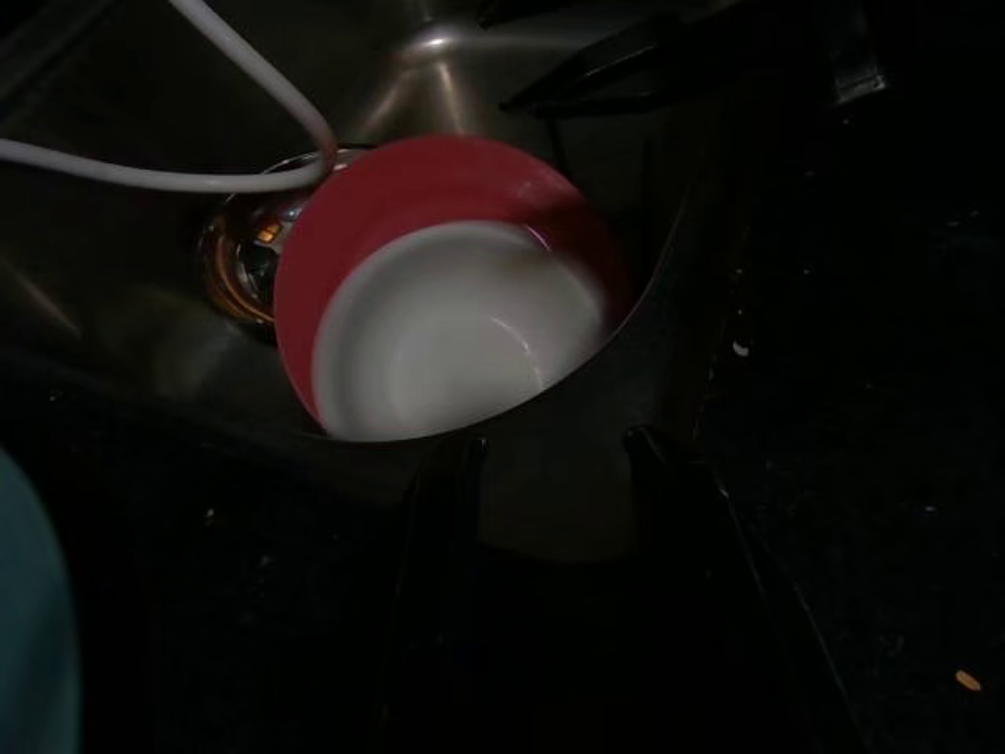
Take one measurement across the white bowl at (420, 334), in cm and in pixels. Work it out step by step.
Actual span ≈ 14.6 cm
Opposite edges: (313, 370), (590, 278)
Span in the image = √((590 - 313)² + (370 - 278)²) = 292 px
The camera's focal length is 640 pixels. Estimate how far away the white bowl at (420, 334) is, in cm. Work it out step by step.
Depth = focal length × actual span / span in the image = 640 × 14.6 / 292 = 32.0 cm
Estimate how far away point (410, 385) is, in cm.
31.3
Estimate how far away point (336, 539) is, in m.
0.126
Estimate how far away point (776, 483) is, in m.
0.113
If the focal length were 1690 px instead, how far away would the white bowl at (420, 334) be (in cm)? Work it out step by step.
Depth = focal length × actual span / span in the image = 1690 × 14.6 / 292 = 84.5 cm
